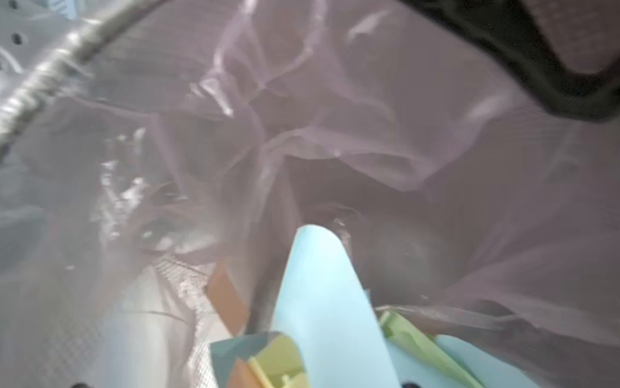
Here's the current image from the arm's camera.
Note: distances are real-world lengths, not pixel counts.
**I want to know how far the spot at 88,190 is from the spot at 421,359. Answer in a sentence.**
That's roughly 18.9 cm.

**I want to know how far the spot at 294,143 is from the spot at 56,338. Answer in a sentence.**
That's roughly 10.5 cm.

**I want to know how far the spot at 160,5 is from the spot at 32,323. Answer in a sentence.**
That's roughly 9.7 cm.

**What is the distance between the camera and the spot at 421,359? Tell me briefly.**
Somewhere near 23.2 cm.

**camera distance: the spot at 294,143 less than the spot at 160,5?**
No.

**quick q: the spot at 88,190 under 18 cm from the cam?**
Yes.

**How far is the spot at 32,323 from where the picture was taken? Tell me briefly.**
Estimated at 11.5 cm.

**Estimate depth: the spot at 56,338. Answer in a sentence.**
The depth is 12.6 cm.

